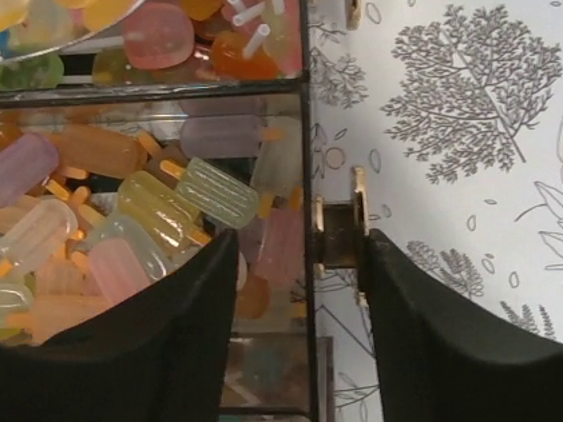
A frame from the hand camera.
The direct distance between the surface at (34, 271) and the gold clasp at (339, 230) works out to 107 mm.
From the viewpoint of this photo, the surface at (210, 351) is 102 mm away.
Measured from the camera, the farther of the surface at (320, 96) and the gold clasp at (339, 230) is the surface at (320, 96).
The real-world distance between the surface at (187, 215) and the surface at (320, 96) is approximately 61 mm.
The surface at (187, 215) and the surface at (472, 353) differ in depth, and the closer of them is the surface at (472, 353).
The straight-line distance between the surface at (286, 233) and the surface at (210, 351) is 80 mm.
